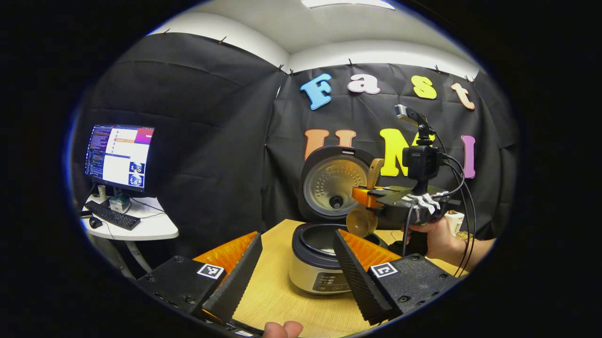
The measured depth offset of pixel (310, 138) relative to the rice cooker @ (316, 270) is 73.2 centimetres.
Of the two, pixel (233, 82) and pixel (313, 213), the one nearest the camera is pixel (313, 213).
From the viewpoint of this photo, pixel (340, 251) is 11.5 centimetres away.
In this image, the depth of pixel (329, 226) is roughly 37.4 centimetres.
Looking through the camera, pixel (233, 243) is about 11.0 centimetres away.
